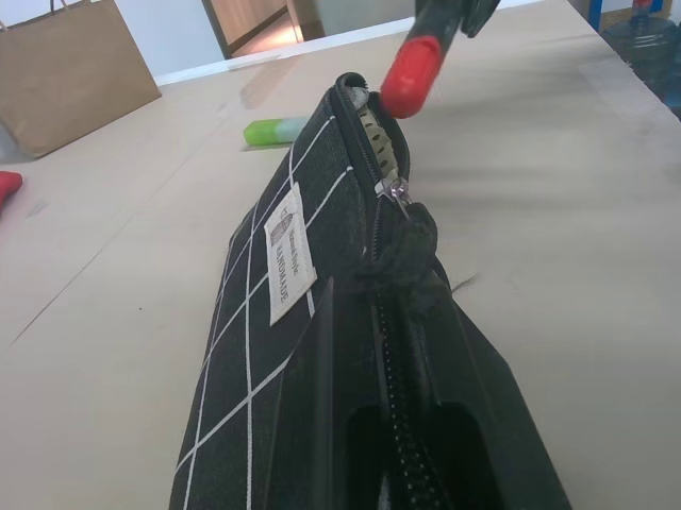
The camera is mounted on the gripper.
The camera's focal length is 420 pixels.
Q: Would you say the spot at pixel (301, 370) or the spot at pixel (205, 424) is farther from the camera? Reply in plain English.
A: In this photo, of the spot at pixel (301, 370) and the spot at pixel (205, 424), the more distant one is the spot at pixel (205, 424).
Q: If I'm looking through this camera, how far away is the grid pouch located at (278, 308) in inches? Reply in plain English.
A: The distance from the camera to the grid pouch located at (278, 308) is 5.5 in.
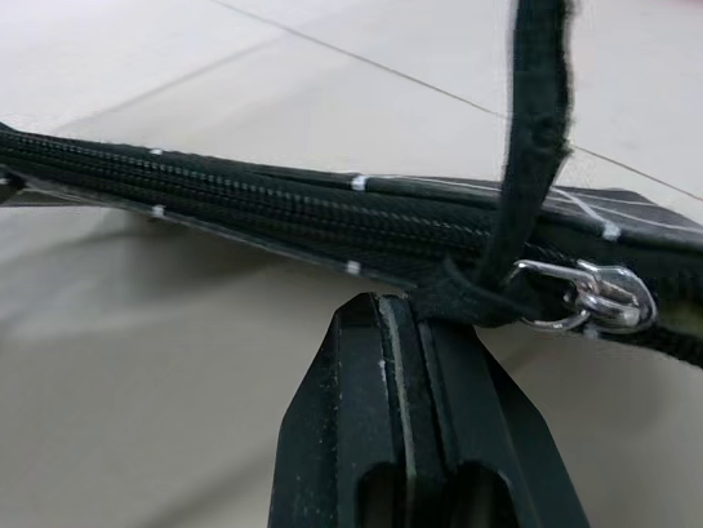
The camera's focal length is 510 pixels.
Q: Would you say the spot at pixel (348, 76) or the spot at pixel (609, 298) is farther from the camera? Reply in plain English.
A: In this photo, of the spot at pixel (348, 76) and the spot at pixel (609, 298), the more distant one is the spot at pixel (348, 76).
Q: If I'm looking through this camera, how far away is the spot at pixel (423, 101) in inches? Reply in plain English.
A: The distance from the camera to the spot at pixel (423, 101) is 9.5 in.
